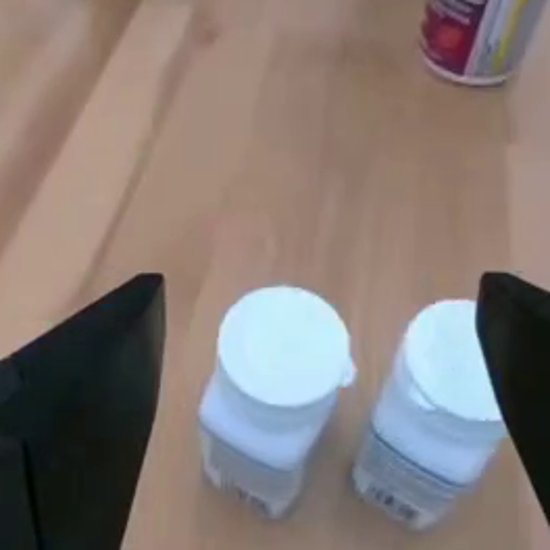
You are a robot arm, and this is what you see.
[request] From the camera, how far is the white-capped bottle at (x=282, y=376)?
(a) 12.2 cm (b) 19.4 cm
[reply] (b) 19.4 cm
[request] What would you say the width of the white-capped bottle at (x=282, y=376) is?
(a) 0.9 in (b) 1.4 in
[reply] (b) 1.4 in
